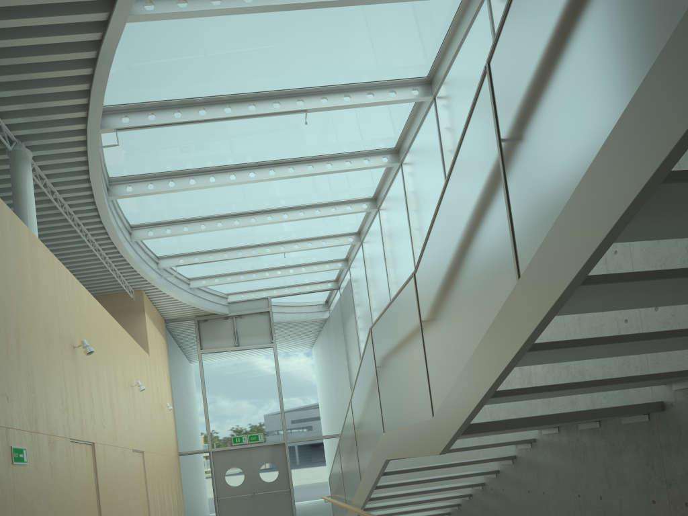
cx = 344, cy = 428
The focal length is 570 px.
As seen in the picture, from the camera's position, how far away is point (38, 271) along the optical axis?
19.0ft

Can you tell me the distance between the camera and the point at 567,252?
6.70 feet

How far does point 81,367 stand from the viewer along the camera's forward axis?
6.93m

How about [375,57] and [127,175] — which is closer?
[375,57]

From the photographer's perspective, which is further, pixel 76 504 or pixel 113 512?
pixel 113 512

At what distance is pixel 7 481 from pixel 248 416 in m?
10.6

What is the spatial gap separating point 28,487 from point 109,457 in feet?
9.35

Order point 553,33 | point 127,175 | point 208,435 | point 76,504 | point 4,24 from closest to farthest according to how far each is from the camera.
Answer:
1. point 553,33
2. point 4,24
3. point 76,504
4. point 127,175
5. point 208,435

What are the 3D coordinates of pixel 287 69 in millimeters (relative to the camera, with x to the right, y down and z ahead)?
(-655, -4146, 6585)

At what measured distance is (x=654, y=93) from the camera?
155 centimetres

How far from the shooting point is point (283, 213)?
10449 mm

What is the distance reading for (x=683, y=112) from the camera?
1463 mm

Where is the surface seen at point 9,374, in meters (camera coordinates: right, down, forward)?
(-2.82, -0.46, 4.81)

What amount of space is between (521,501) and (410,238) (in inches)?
190

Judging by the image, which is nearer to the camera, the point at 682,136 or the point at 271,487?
the point at 682,136

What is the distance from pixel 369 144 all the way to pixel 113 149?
3666 millimetres

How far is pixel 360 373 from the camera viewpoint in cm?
611

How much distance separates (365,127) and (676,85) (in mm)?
7553

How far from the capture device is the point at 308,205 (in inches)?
411

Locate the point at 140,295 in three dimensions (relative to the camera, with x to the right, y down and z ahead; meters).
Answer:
(-4.31, -2.81, 12.05)

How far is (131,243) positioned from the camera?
9.97 meters

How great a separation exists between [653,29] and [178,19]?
5.12 meters

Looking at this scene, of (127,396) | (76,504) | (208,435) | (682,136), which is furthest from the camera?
(208,435)
